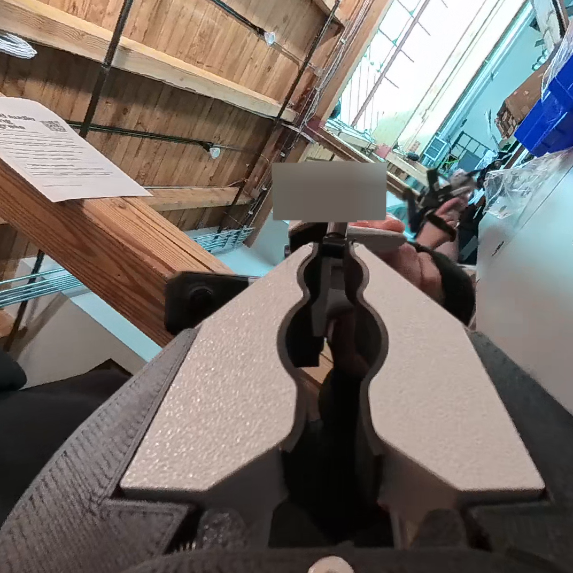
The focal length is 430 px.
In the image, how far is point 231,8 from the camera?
3.727 m

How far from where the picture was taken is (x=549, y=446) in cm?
6.6

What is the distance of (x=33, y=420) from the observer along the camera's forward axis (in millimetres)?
301

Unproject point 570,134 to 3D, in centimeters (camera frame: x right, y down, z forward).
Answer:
(50.5, -26.7, 70.6)

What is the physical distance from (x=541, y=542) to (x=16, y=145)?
1199 mm

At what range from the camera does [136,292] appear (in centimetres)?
95.3

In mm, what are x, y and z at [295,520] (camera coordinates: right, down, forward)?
(9, 165, 304)

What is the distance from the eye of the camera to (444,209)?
1.342m

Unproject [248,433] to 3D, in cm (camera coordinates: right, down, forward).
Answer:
(-0.6, 2.4, 7.2)

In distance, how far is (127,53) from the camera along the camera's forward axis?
3.005 metres

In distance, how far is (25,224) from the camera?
1.031 metres

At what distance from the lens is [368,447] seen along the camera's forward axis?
73mm

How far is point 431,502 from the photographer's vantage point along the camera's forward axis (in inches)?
2.51
